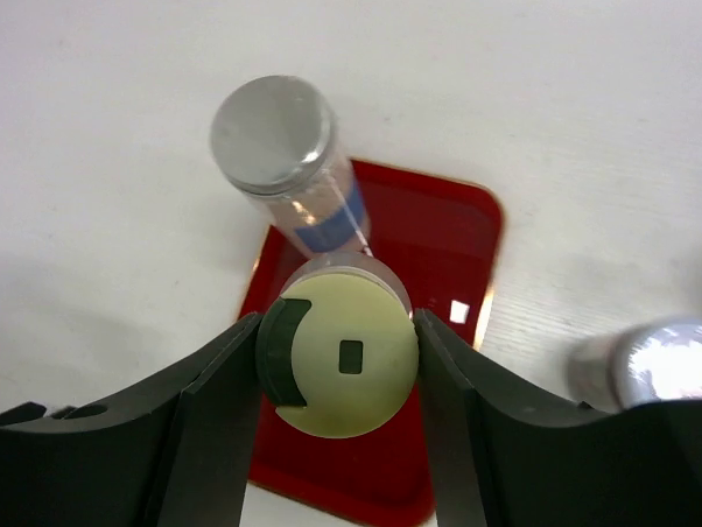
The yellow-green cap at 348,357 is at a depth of 121 mm.
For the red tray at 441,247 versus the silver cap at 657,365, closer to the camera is the silver cap.
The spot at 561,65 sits 361 mm from the camera.
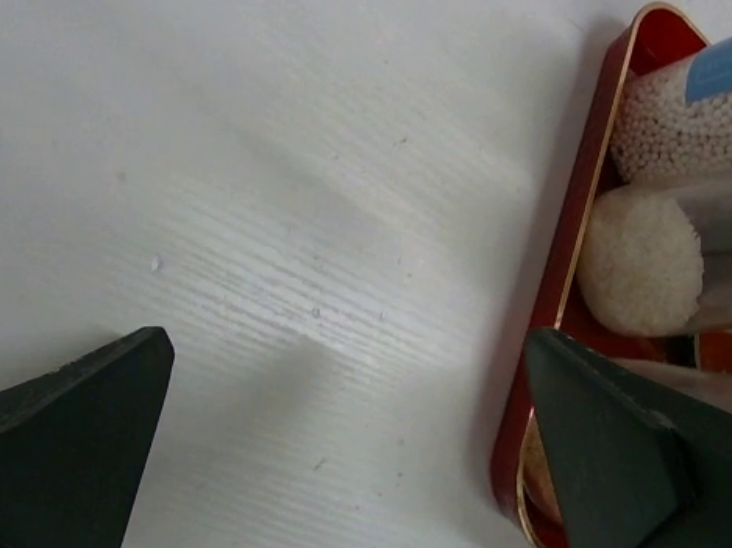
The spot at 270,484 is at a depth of 173 mm.
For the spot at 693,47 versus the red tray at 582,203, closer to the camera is the red tray at 582,203.
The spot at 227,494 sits 167 mm from the camera.
